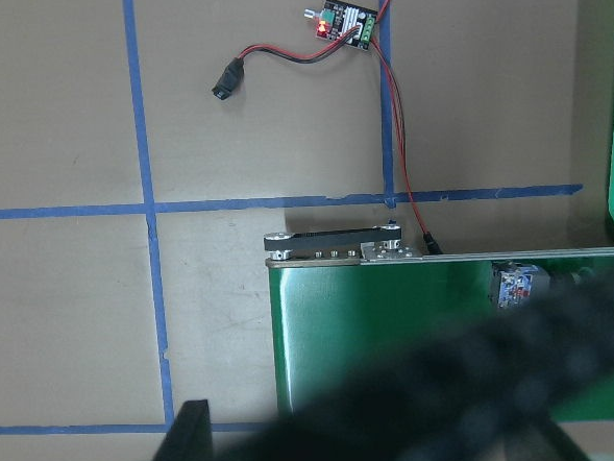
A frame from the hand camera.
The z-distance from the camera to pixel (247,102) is 46.8 centimeters.
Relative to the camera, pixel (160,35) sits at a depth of 46.4 centimeters.
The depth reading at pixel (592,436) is 49.7 centimeters.
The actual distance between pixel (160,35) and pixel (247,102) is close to 10.3 centimeters.
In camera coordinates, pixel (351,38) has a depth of 44.6 centimeters.
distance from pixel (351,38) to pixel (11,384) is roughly 50.6 centimeters
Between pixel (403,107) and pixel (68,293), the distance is 39.0 centimeters.
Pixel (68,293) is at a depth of 50.8 centimeters.
